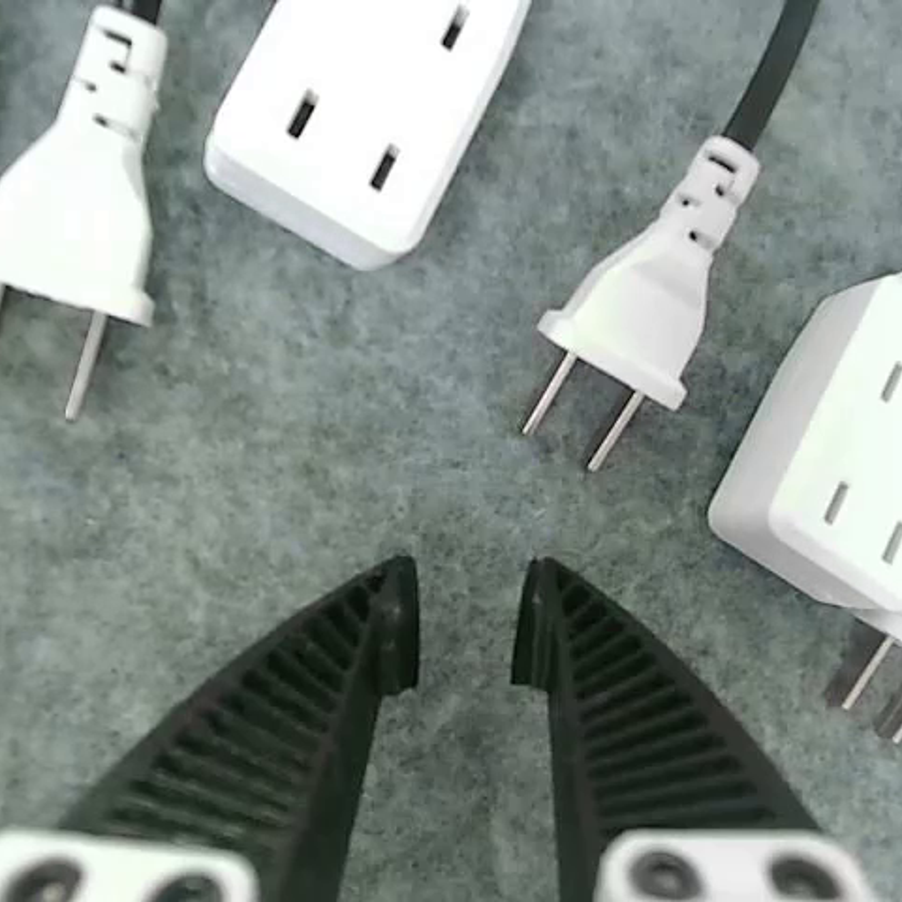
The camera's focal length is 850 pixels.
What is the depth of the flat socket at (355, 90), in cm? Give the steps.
Physical size ~ 3.4 cm
Edges: (256, 41), (466, 146)
Apparent size = sqrt((466 - 256)**2 + (146 - 41)**2) = 235 px
Distance from the camera = focal length * physical size / apparent size = 850 * 3.4 / 235 = 12.3 cm
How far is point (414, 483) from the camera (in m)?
0.142
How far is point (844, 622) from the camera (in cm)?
16.1
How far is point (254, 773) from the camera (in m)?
0.089
